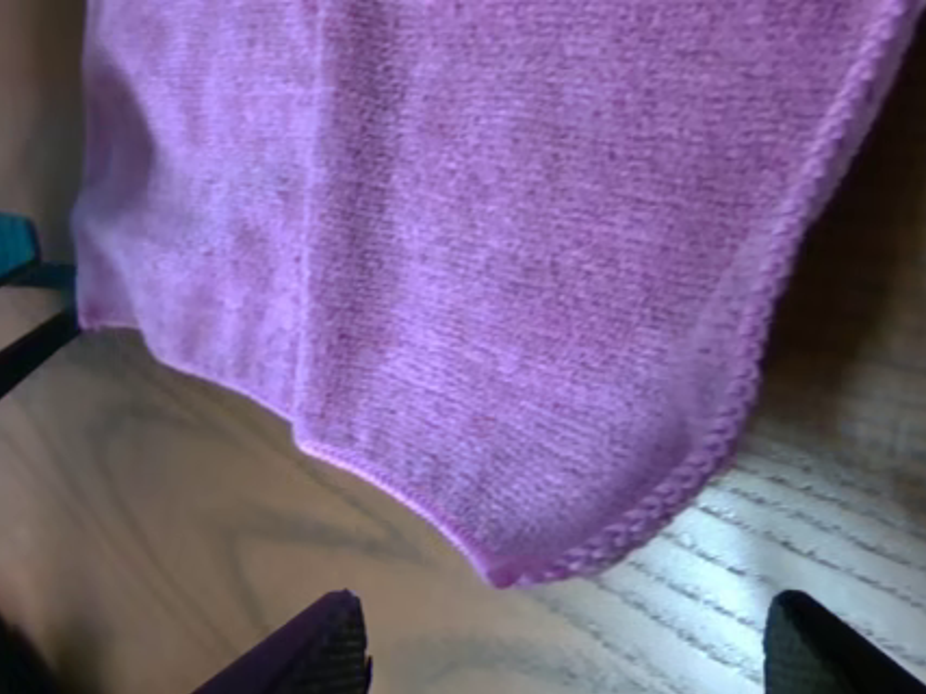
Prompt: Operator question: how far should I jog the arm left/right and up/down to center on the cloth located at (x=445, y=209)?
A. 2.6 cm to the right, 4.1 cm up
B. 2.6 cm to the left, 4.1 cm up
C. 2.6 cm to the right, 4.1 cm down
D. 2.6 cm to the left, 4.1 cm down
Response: B

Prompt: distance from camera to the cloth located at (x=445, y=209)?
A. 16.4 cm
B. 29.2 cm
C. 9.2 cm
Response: A

